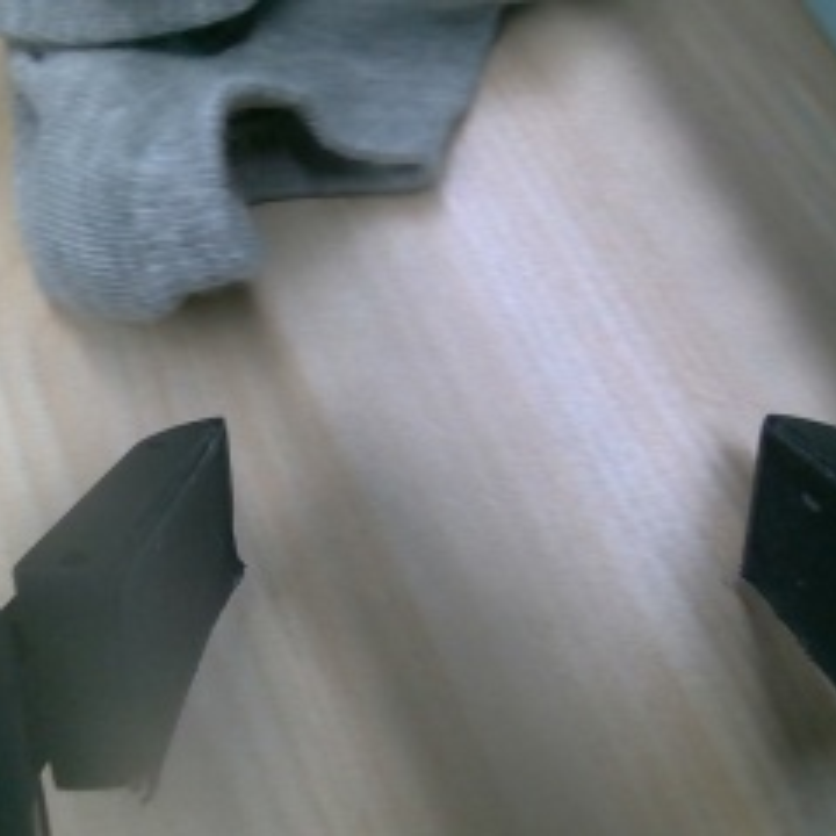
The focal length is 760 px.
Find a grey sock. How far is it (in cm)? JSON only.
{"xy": [297, 99], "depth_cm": 10.5}
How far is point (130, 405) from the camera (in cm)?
12.0
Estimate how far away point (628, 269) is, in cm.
11.6
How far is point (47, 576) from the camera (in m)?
0.062
